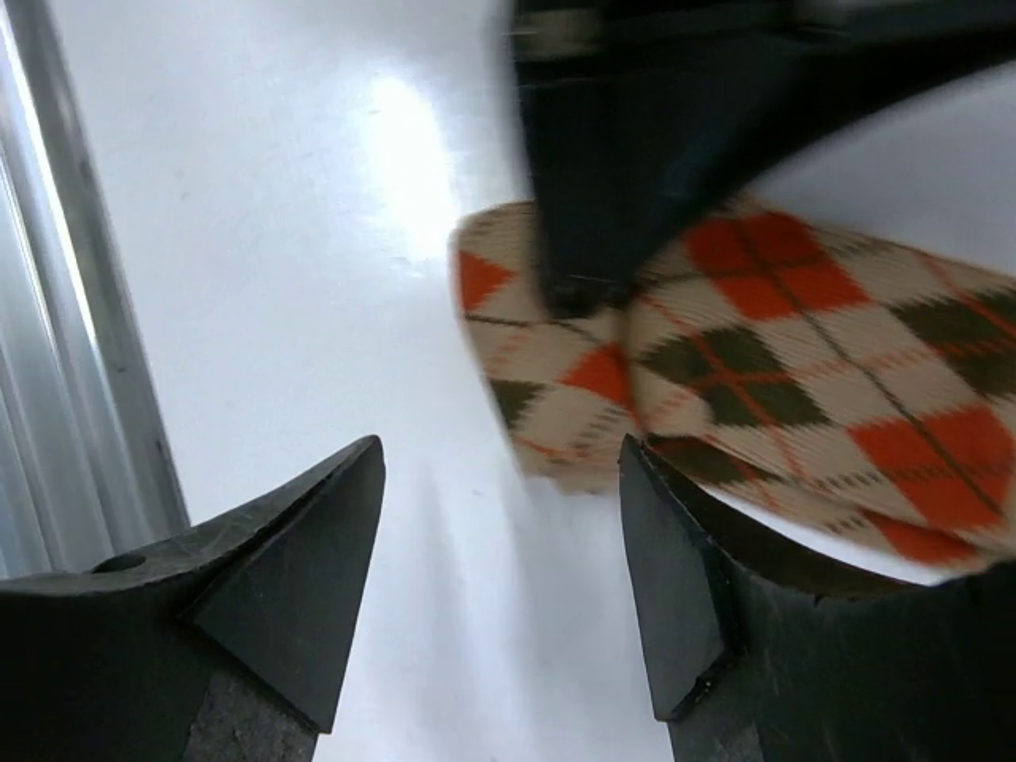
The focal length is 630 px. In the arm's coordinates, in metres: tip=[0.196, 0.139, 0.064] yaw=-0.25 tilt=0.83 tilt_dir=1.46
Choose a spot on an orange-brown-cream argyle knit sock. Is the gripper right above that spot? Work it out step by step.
Orange-brown-cream argyle knit sock: pixel (816, 372)
Going straight down, the gripper lands at: (520, 435)
Error right in the picture ≈ 0.085 m
Error up in the picture ≈ 0.018 m
Picture right, in the arm's axes = (cos(yaw), sin(yaw)) = (cos(-0.25), sin(-0.25)) = (0.969, -0.247)
Picture up, in the arm's axes = (-sin(yaw), cos(yaw)) = (0.247, 0.969)
Move = error right · picture right + error up · picture up = 0.085 · (0.969, -0.247) + 0.018 · (0.247, 0.969) = (0.087, -0.004) m
Goal = tip + move = (0.196, 0.139) + (0.087, -0.004) = (0.283, 0.135) m
Distance to move = √(0.087² + (-0.004)²) = 0.087 m
Lined up (within 0.02 m)? 0.087 ≥ 0.02, so no
